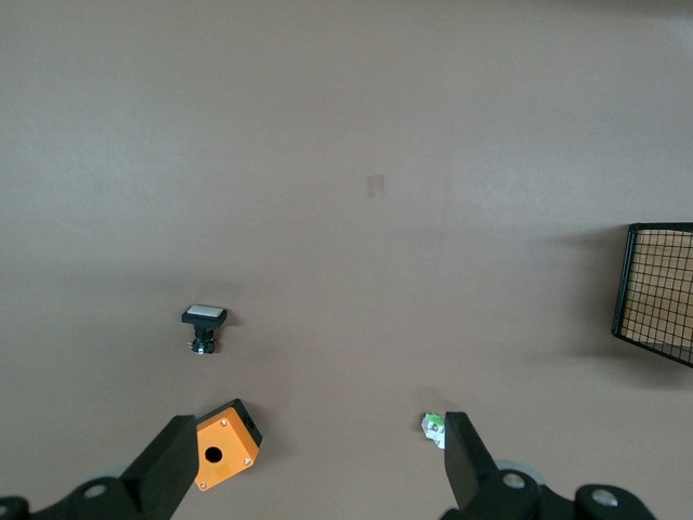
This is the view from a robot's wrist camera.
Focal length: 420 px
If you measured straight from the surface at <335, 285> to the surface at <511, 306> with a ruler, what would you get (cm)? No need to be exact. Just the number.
24

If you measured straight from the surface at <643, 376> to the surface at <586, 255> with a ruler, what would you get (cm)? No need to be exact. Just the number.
20

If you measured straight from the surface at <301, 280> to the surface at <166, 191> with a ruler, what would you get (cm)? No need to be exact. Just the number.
21

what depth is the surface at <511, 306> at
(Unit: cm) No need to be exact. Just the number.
58

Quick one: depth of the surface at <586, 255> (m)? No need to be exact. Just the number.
0.57

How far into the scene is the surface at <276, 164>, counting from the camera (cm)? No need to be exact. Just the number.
55

